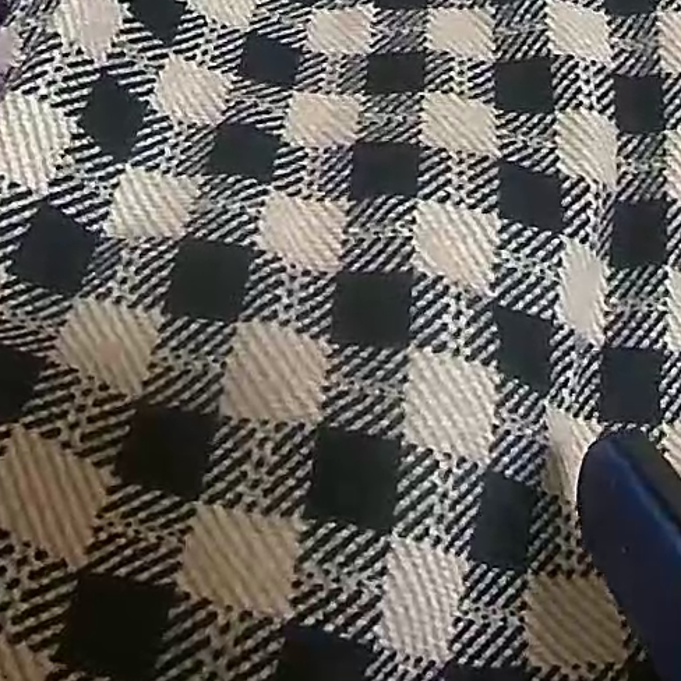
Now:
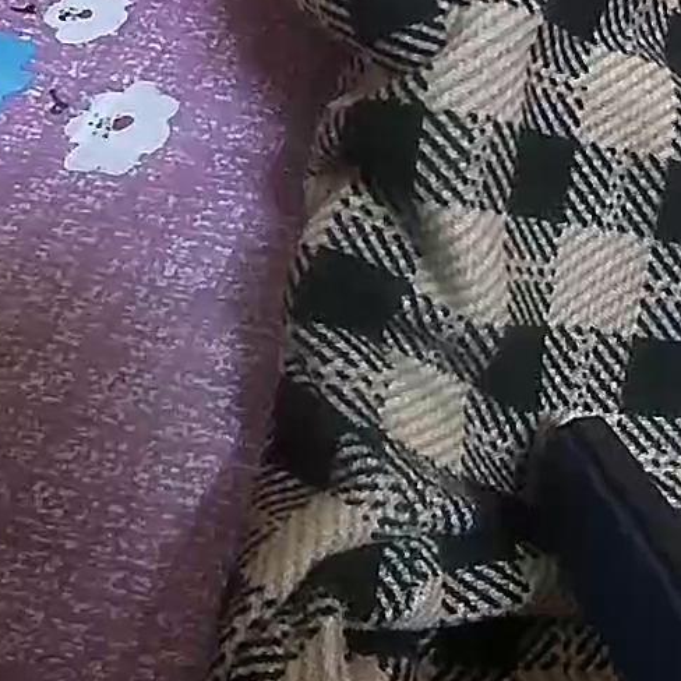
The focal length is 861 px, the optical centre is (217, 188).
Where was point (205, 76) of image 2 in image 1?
out of view
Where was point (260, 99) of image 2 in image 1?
out of view
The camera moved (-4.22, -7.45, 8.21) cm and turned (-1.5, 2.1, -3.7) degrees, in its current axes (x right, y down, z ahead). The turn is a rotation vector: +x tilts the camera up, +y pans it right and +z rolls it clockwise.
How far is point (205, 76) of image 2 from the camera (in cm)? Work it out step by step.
Match in image 1: out of view, so can't triangulate
Estimated depth ≈ 15.1 cm
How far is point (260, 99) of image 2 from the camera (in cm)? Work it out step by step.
Match in image 1: out of view, so can't triangulate
Estimated depth ≈ 14.9 cm
